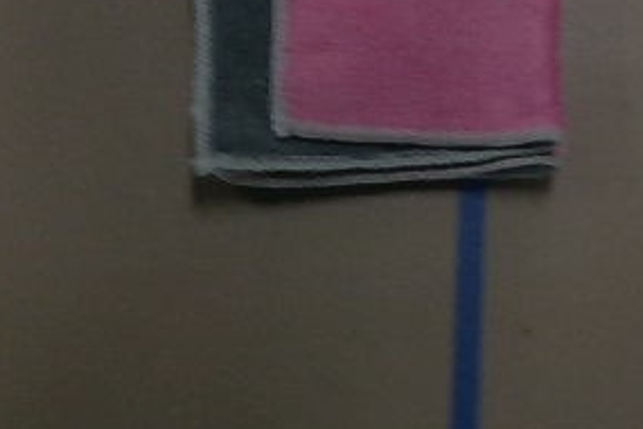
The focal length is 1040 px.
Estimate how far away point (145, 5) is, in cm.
39.2
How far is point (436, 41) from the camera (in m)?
0.38
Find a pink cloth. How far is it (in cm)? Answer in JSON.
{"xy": [418, 10], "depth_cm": 38.5}
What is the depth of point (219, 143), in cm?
36.9
